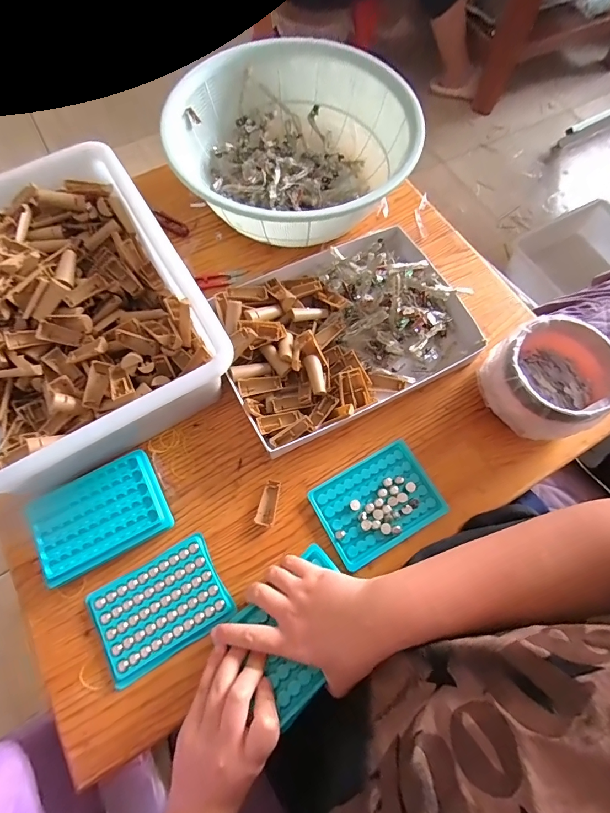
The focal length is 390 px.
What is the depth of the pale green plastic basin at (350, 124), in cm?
55.4
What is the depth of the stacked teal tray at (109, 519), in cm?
42.3
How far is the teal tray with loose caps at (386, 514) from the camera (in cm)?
43.9
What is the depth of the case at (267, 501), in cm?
44.0
